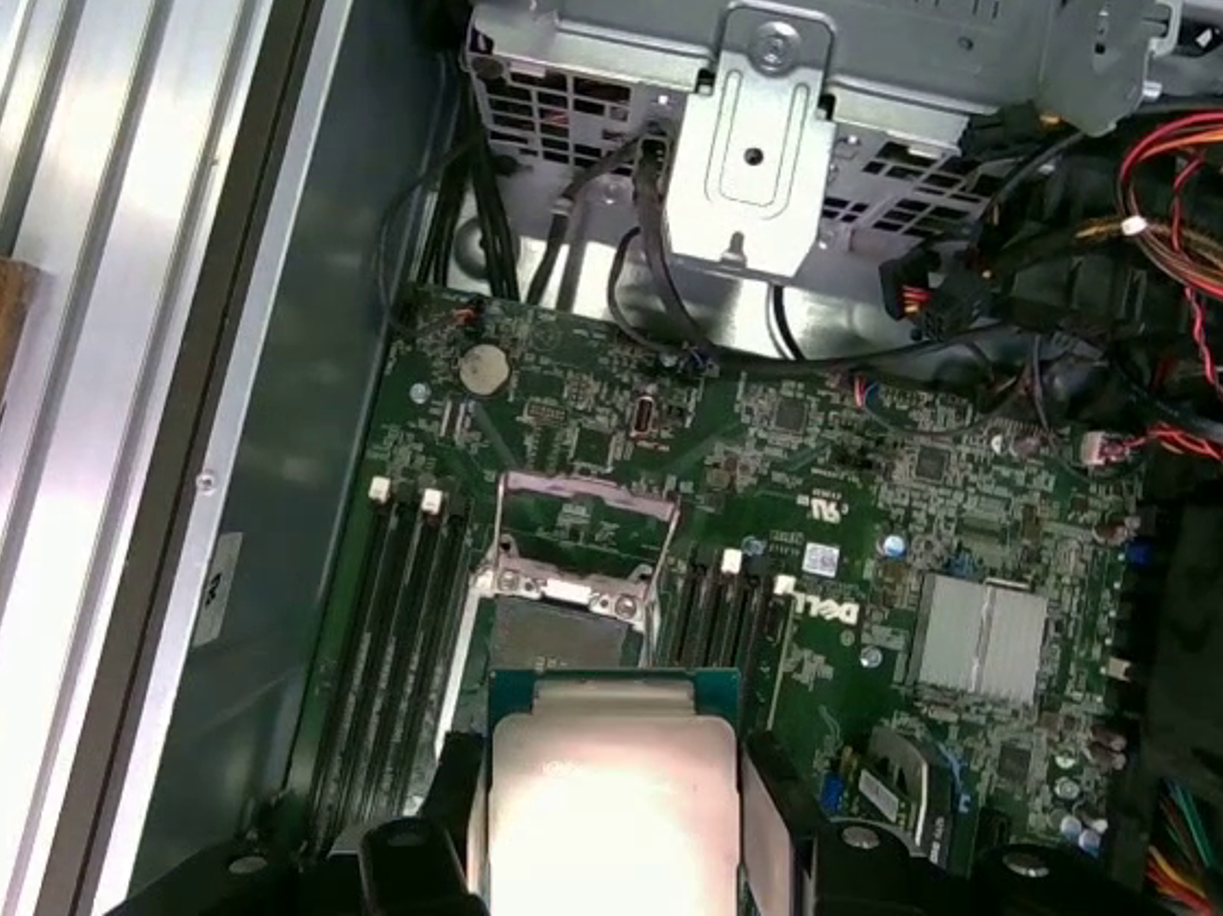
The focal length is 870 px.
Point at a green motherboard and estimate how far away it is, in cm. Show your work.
Position in the image: (901, 565)
Edges: (336, 555), (1104, 695)
Span in the image = √((1104 - 336)² + (695 - 555)²) = 781 px
True span ≈ 30.4 cm
Distance = focal length · true span / span in the image = 870 · 30.4 / 781 = 33.9 cm
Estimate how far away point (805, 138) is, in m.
0.271
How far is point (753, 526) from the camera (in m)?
0.340
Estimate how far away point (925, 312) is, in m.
0.263
